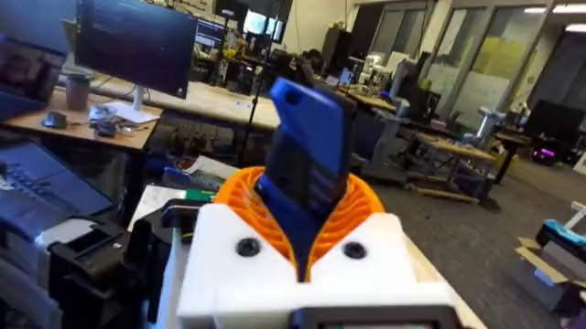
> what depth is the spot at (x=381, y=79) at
About 5.533 meters from the camera.
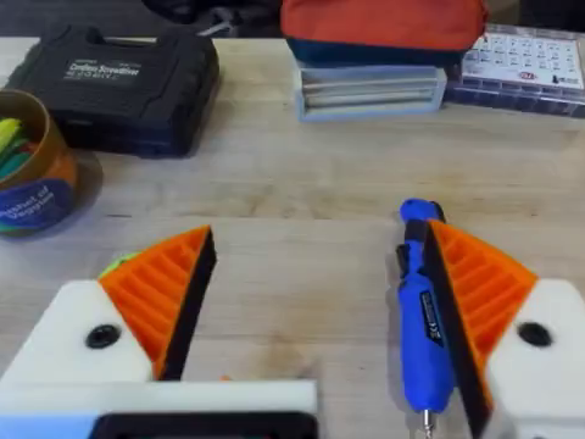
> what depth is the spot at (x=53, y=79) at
About 0.539 meters from the camera.
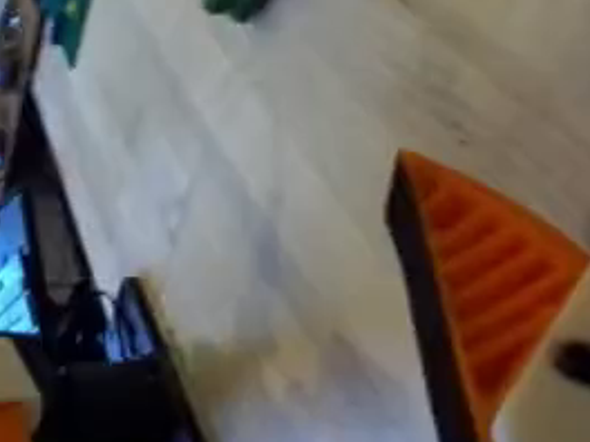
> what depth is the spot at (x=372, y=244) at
About 0.364 meters from the camera.
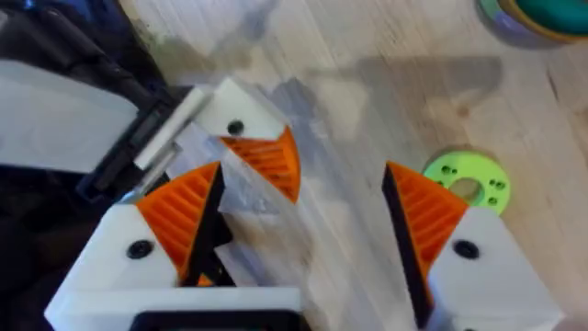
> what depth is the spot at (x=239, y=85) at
About 0.219 meters from the camera.
